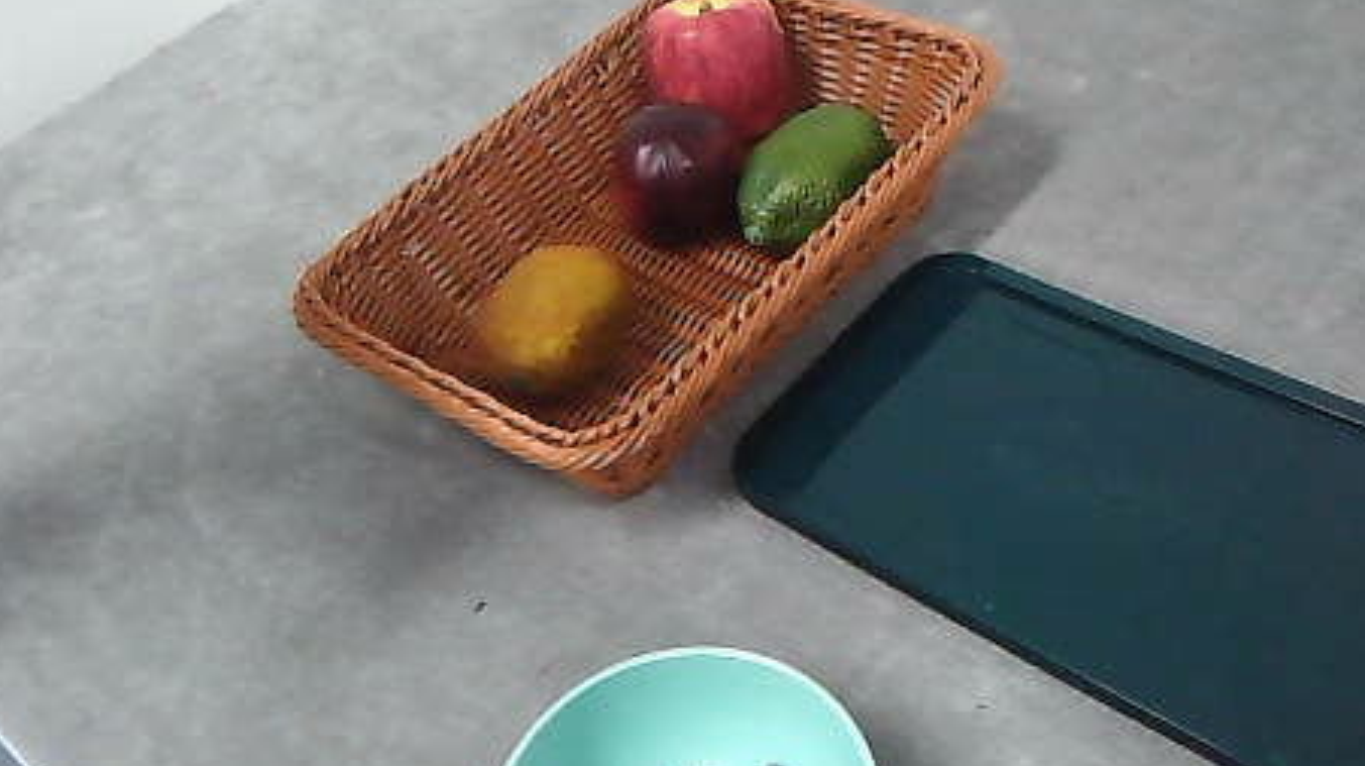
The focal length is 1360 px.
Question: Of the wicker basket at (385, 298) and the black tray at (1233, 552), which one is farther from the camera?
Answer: The wicker basket, it's more distant.

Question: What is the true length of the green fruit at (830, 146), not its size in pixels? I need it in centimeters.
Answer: Somewhere around 7 cm.

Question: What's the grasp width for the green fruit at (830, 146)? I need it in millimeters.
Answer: 44 mm or so.

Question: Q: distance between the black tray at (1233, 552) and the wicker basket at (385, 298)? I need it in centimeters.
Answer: Close to 36 cm.

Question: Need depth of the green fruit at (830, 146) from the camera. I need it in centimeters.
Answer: It's 58 cm away.

